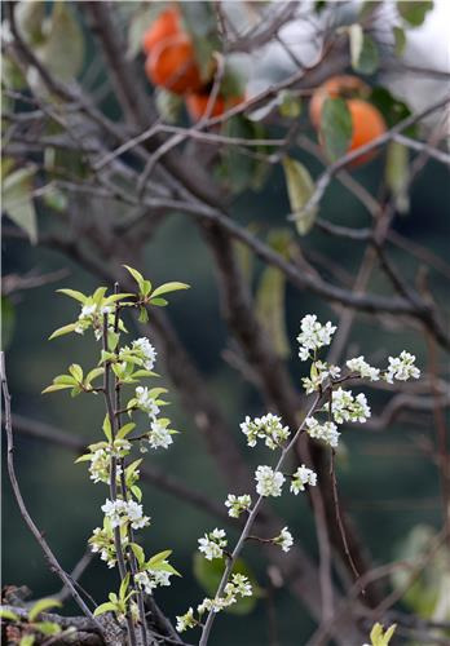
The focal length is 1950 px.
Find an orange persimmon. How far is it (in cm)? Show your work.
Position in the image: (173, 66)
Endpoints: (159, 43), (190, 91)
Size in the image = sqrt((190 - 159)^2 + (91 - 43)^2) = 57 px
Physical size: about 7.2 cm
Depth = focal length * physical size / size in the image = 1950 * 7.2 / 57 = 246.3 cm
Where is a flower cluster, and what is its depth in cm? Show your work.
Position in the image: (217, 602)
Endpoints: (176, 628), (248, 582)
Size in the image = sqrt((248 - 176)^2 + (628 - 582)^2) = 85 px
Physical size: about 5.9 cm
Depth = focal length * physical size / size in the image = 1950 * 5.9 / 85 = 135.4 cm
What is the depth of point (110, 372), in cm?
134.1
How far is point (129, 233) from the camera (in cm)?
268.5
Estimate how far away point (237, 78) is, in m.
2.23
